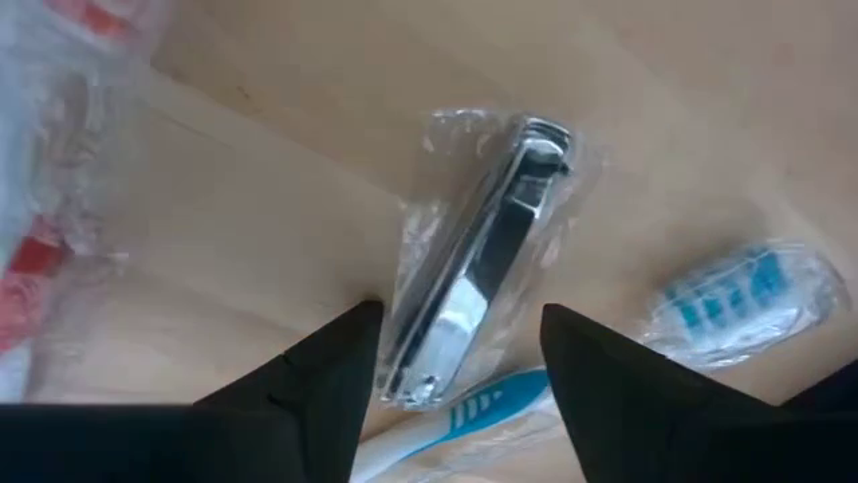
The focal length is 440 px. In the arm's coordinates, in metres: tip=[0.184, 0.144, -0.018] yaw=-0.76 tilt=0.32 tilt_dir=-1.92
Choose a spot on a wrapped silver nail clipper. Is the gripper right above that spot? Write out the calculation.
Wrapped silver nail clipper: at (469, 275)
Spot straight below the gripper: (467, 318)
Gap right in the picture: about -0.003 m
Gap up in the picture: about 0.026 m
Picture right, in the arm's axes = (cos(yaw), sin(yaw)) = (cos(-0.76), sin(-0.76)) = (0.725, -0.689)
Picture up, in the arm's axes = (-sin(yaw), cos(yaw)) = (0.689, 0.725)
Move = gap right * picture right + gap up * picture up = -0.003 * (0.725, -0.689) + 0.026 * (0.689, 0.725) = (0.016, 0.021) m
Goal = tip + move = (0.184, 0.144) + (0.016, 0.021) = (0.200, 0.165) m
Length of the move = sqrt(0.016^2 + 0.021^2) = 0.026 m
Lined up (within 0.02 m)? 0.026 >= 0.02, so no
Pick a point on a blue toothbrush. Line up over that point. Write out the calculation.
Blue toothbrush: at (489, 400)
Spot straight below the gripper: (467, 318)
Gap right in the picture: about 0.004 m
Gap up in the picture: about -0.018 m
Picture right, in the arm's axes = (cos(yaw), sin(yaw)) = (cos(-0.76), sin(-0.76)) = (0.725, -0.689)
Picture up, in the arm's axes = (-sin(yaw), cos(yaw)) = (0.689, 0.725)
Move = gap right * picture right + gap up * picture up = 0.004 * (0.725, -0.689) + (-0.018) * (0.689, 0.725) = (-0.010, -0.016) m
Goal = tip + move = (0.184, 0.144) + (-0.010, -0.016) = (0.174, 0.128) m
Length of the move = sqrt((-0.010)^2 + (-0.016)^2) = 0.019 m
Already lined up (within 0.02 m)? 0.019 < 0.02, so yes
